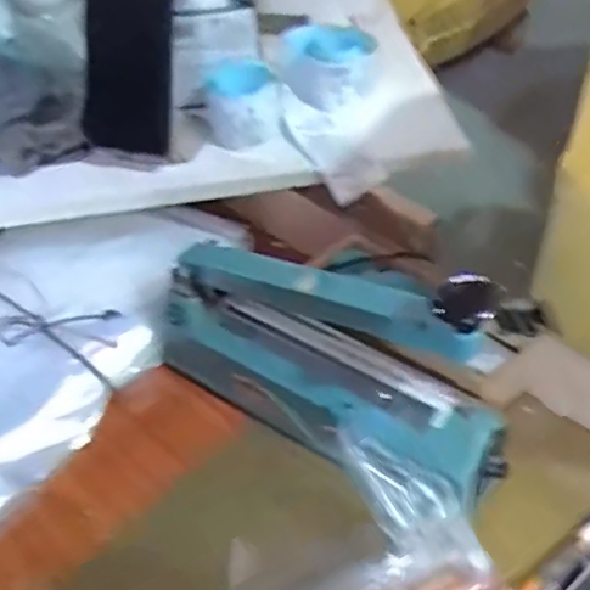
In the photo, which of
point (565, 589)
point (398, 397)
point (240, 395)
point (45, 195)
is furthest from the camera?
point (45, 195)

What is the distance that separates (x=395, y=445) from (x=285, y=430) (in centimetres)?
11.7

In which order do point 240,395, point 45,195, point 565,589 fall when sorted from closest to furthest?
1. point 565,589
2. point 240,395
3. point 45,195

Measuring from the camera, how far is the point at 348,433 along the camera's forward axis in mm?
525

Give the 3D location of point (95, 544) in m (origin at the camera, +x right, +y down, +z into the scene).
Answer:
(-0.150, 0.188, 0.554)

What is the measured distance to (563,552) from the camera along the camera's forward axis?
0.496 meters

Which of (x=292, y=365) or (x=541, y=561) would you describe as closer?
(x=541, y=561)

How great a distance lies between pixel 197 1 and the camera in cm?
68.7

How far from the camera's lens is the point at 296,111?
0.718 m

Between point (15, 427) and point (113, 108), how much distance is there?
19.95 inches

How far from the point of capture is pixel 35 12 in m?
0.720

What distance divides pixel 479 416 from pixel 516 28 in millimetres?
1577

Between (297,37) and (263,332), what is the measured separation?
0.997 feet

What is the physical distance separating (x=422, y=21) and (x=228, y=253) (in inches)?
44.01

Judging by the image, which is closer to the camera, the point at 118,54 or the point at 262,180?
the point at 262,180

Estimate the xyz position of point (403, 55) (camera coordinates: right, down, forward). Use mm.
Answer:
(106, -230, 725)

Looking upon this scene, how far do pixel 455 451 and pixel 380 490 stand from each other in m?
0.061

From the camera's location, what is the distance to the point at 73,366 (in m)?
0.630

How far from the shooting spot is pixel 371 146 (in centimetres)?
71.0

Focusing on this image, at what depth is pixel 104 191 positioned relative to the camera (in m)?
0.673

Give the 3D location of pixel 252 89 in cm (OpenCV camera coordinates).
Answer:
(-3.7, -18.3, 68.5)

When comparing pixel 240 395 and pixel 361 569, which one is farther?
pixel 240 395

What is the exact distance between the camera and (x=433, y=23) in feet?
5.130
